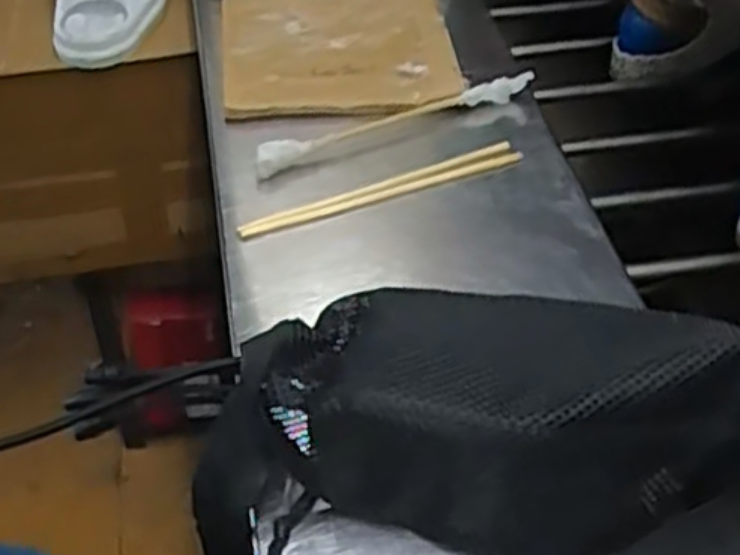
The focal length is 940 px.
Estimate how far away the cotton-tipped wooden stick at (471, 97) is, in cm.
64.7
